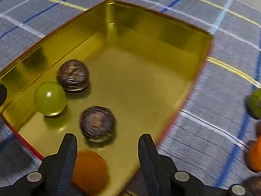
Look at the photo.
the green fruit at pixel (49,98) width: 1.4 in
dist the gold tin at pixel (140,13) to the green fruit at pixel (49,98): 7.3 in
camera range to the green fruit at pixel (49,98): 7.7 in
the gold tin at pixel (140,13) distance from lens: 11.0 in
